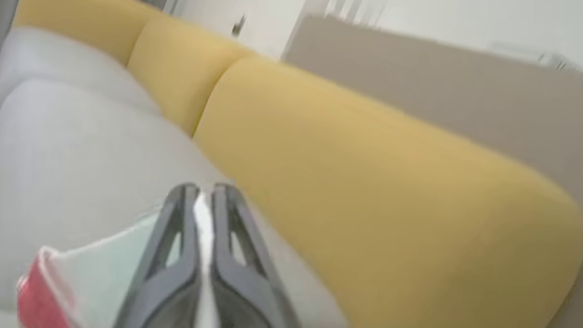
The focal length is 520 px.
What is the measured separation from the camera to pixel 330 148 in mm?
1134

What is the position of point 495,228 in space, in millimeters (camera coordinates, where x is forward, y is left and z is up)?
(842, -305, -98)

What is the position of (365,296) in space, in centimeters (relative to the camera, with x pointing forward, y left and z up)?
(93.4, -12.5, -23.3)

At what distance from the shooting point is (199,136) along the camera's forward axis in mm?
1720

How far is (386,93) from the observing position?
4.996 ft

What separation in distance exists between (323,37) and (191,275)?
1858 millimetres

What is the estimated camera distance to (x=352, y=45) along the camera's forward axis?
171.2cm

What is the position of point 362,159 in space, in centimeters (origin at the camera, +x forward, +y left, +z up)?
(104.6, -13.5, 1.0)

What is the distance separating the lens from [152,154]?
115.2 cm

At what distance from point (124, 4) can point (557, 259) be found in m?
2.422

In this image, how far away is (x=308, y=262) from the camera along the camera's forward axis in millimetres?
1080

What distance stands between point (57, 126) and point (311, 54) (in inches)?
42.09

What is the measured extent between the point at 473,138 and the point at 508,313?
0.451 m

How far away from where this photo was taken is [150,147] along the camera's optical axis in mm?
1198

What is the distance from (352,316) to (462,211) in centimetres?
26.6

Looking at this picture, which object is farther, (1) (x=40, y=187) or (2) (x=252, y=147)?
(2) (x=252, y=147)

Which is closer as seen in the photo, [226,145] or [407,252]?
[407,252]

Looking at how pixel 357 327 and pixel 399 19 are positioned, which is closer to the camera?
pixel 357 327

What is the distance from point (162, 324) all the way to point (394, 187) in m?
0.915

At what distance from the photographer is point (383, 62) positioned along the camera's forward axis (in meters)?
1.571

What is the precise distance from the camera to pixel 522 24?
157.0 centimetres

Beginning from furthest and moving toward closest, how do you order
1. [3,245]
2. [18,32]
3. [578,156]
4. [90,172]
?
[18,32] → [578,156] → [90,172] → [3,245]

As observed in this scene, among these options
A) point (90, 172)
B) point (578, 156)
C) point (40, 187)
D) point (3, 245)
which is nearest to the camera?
point (3, 245)
